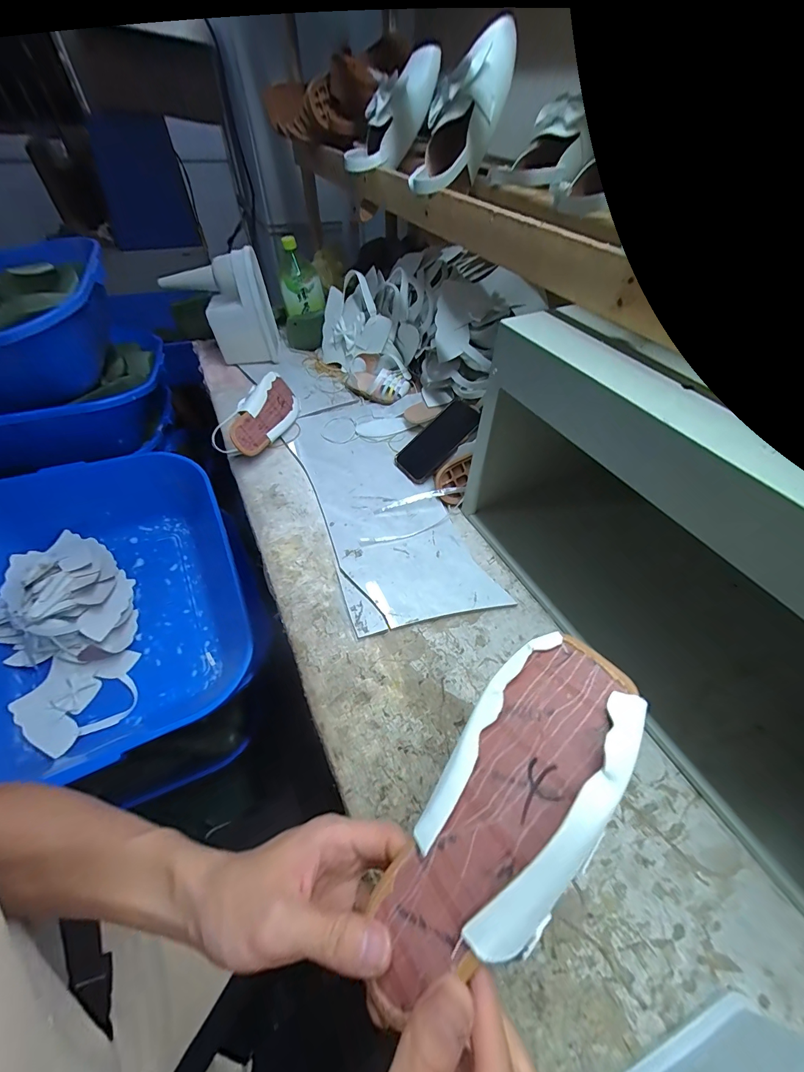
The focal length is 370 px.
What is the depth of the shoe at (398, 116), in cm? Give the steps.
Edges: (429, 43), (368, 171)
True size parallel to the image plane: about 20.1 cm
Apparent size = sqrt((429 - 368)^2 + (171 - 43)^2) = 142 px
Depth = focal length * true size / apparent size = 370 * 20.1 / 142 = 52.4 cm
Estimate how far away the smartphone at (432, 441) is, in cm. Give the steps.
Edges: (404, 475), (474, 408)
True size parallel to the image plane: about 16.0 cm
Apparent size = sqrt((474 - 404)^2 + (475 - 408)^2) = 97 px
Depth = focal length * true size / apparent size = 370 * 16.0 / 97 = 61.0 cm
